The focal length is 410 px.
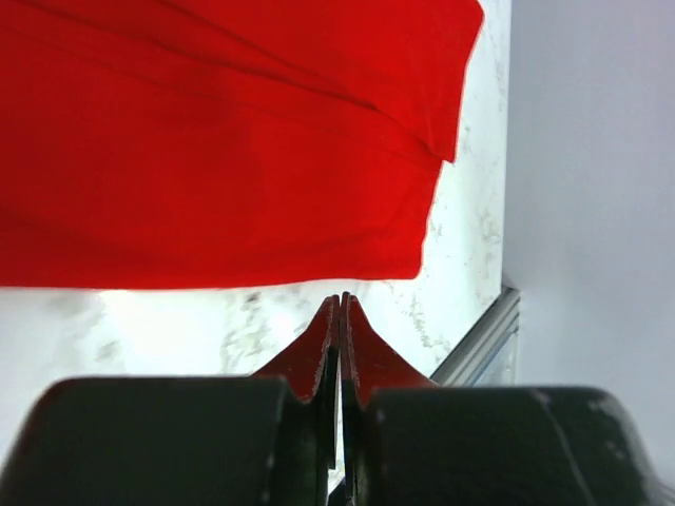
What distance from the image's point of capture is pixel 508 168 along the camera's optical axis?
0.530 meters

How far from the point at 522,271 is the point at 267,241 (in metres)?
0.474

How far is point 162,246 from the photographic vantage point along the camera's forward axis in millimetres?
189

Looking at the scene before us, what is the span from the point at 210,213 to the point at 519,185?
0.446 m

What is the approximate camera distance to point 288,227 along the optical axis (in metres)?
0.244

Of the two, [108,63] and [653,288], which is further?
[653,288]

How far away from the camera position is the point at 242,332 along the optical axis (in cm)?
24.4

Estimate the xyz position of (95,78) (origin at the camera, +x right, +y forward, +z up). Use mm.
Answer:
(-92, 152, 66)

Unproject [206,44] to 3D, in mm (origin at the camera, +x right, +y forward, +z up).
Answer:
(-61, 181, 93)

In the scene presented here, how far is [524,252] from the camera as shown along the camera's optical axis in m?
0.580

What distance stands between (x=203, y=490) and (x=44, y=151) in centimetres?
16.1

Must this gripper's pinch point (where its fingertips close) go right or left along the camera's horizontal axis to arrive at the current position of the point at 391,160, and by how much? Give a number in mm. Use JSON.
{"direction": "right", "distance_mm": 37}

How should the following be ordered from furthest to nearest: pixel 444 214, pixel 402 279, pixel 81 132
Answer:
pixel 444 214
pixel 402 279
pixel 81 132

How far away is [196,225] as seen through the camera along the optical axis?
7.87 inches

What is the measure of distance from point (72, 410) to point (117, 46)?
0.166m

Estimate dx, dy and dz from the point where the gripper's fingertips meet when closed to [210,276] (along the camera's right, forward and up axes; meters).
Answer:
(-0.067, 0.064, 0.007)

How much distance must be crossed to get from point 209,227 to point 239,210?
0.76 inches

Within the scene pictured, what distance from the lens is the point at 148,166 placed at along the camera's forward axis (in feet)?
0.574

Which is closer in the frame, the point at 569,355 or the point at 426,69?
the point at 426,69

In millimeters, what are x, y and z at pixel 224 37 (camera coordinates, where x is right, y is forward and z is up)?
(-54, 186, 99)

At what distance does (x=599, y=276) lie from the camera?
52.5 cm

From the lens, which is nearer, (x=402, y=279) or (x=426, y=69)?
(x=426, y=69)

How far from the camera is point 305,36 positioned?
22.0 cm

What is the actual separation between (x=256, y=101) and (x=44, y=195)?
0.104 metres

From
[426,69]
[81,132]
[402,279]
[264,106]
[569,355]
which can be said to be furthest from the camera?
[569,355]

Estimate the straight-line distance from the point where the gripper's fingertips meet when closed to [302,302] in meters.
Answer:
0.130

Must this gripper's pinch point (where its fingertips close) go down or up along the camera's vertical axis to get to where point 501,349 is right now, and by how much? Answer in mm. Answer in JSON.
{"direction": "down", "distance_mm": 124}
